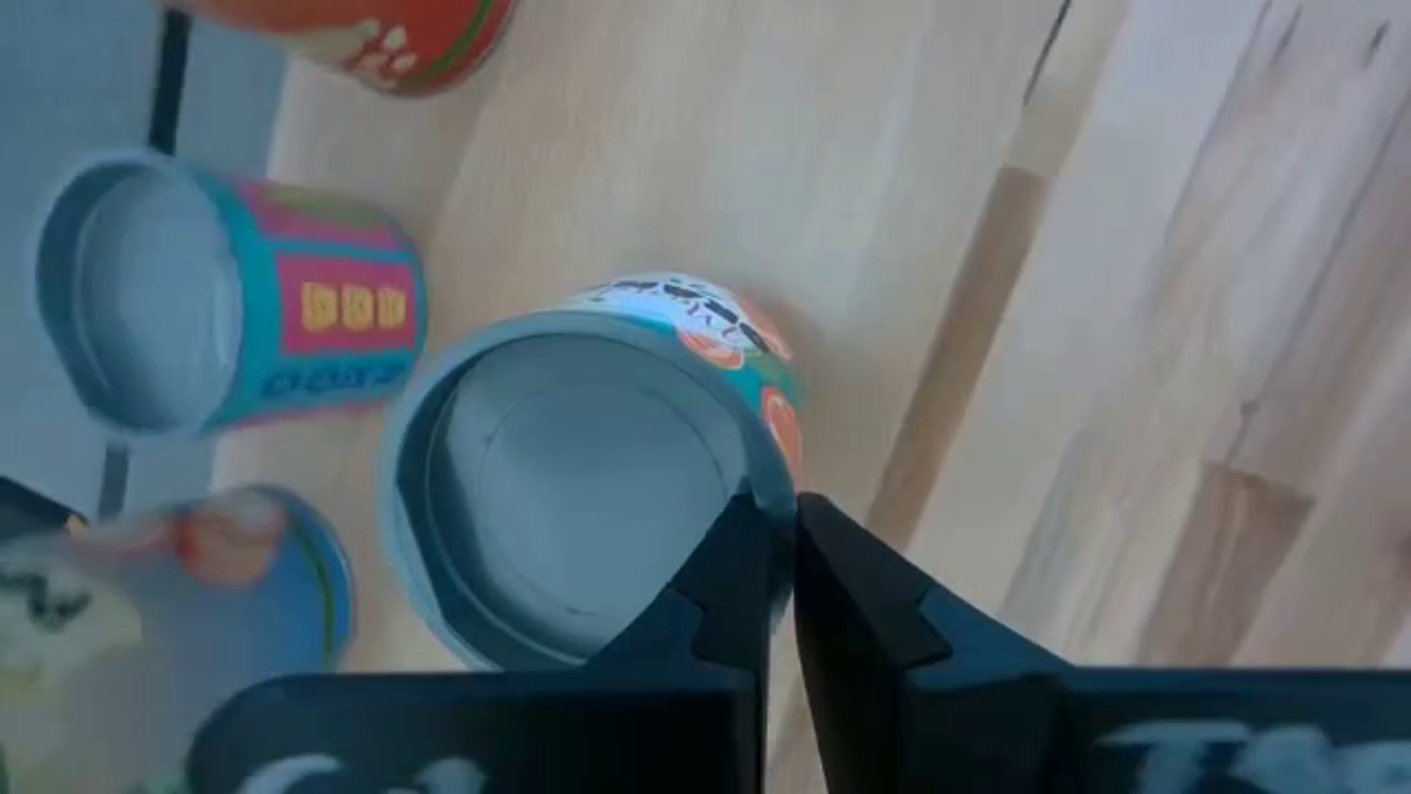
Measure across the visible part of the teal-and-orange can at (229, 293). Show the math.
Actual size ≈ 5.8 cm
Edges: (225, 176), (235, 425)
Size in pixels = sqrt((235 - 225)^2 + (425 - 176)^2) = 249 px
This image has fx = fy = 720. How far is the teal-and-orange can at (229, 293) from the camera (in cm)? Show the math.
Depth = focal length * actual size / size in pixels = 720 * 5.8 / 249 = 16.8 cm
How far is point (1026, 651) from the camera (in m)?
0.06
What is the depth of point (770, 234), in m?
0.18
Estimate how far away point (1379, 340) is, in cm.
26.2
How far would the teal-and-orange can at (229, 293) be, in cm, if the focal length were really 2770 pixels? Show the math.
Depth = focal length * actual size / size in pixels = 2770 * 5.8 / 249 = 64.5 cm
